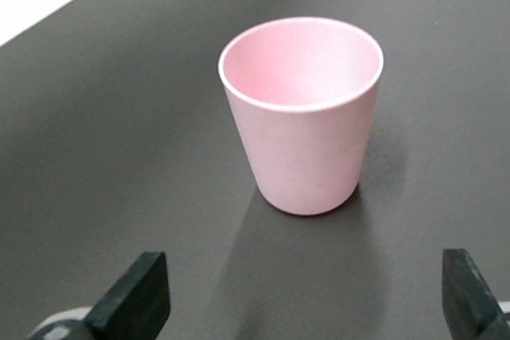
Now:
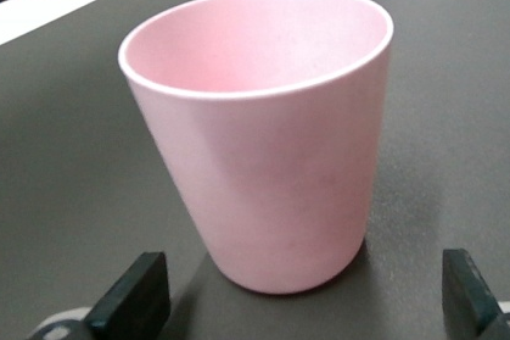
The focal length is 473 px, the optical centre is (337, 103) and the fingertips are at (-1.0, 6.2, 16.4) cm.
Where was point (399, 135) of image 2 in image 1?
[380, 109]
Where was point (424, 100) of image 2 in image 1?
[398, 81]
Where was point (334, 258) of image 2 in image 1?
[339, 196]
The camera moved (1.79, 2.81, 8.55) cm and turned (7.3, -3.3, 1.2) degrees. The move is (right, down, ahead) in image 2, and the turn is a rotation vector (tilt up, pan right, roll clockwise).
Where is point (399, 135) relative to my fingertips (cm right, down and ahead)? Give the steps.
In image 1: (380, 109)
Lens distortion: small
Corrected for the turn = (380, 109) rotated by (-7.3, 3.3, -1.2) degrees = (409, 169)
Parallax in y = 169 - 135 = 34 px
Pixels from centre = 169 - 103 = 66 px
Depth = (focal length × move down - pixels from centre × move ahead) / parallax = (473 × 2.81 - 66 × 8.55) / 34 = (1329.13 - 564.3) / 34 = 764.83 / 34 = 22.5 cm
Right of the camera = (x - centre x) × depth / focal length = (399 - 337) × 22.5 / 473 = 2.9 cm
Down from the camera = (y - centre y) × depth / focal length = (135 - 103) × 22.5 / 473 = 1.5 cm
From the fingertips = (right, down, depth) - fingertips = (2.9, 1.5, 22.5) - (-1.0, 6.2, 16.4) = (3.9, -4.7, 6.1) cm
Is that point where the fingertips would close? no
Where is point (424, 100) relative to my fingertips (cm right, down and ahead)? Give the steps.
In image 1: (398, 81)
Lens distortion: small
Corrected for the turn = (398, 81) rotated by (-7.3, 3.3, -1.2) degrees = (426, 140)
Parallax in y = 140 - 100 = 40 px
Pixels from centre = 140 - 103 = 37 px
Depth = (focal length × move down - pixels from centre × move ahead) / parallax = (473 × 2.81 - 37 × 8.55) / 40 = (1329.13 - 316.35) / 40 = 1012.78 / 40 = 25.3 cm
Right of the camera = (x - centre x) × depth / focal length = (424 - 337) × 25.3 / 473 = 4.7 cm
Down from the camera = (y - centre y) × depth / focal length = (100 - 103) × 25.3 / 473 = -0.2 cm
From the fingertips = (right, down, depth) - fingertips = (4.7, -0.2, 25.3) - (-1.0, 6.2, 16.4) = (5.7, -6.4, 8.9) cm
Is that point where the fingertips would close? no
